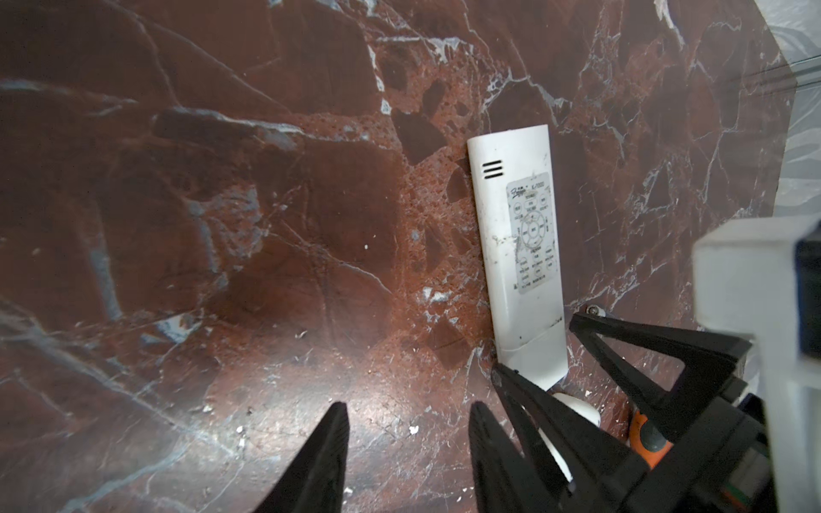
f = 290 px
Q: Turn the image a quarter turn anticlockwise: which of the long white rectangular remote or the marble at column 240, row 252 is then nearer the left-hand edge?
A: The long white rectangular remote
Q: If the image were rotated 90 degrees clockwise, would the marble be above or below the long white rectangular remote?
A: Above
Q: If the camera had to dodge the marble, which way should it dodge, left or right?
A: Right
